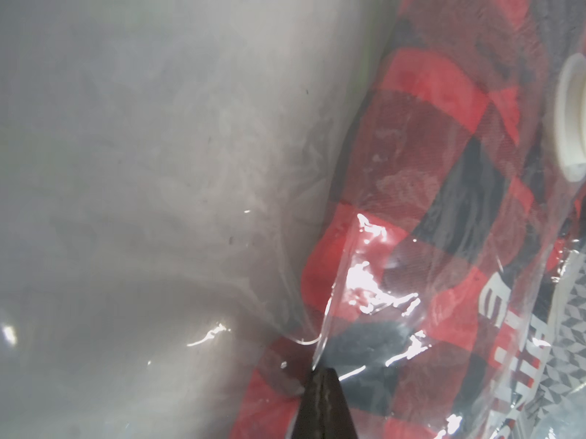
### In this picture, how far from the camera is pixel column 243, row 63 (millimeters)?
95mm

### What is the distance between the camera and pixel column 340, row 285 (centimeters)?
9.6cm

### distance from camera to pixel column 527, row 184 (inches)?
5.2in

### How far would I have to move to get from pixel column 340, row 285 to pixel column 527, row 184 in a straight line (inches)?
4.7in

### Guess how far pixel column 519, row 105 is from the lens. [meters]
0.116m

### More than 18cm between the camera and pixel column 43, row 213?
No

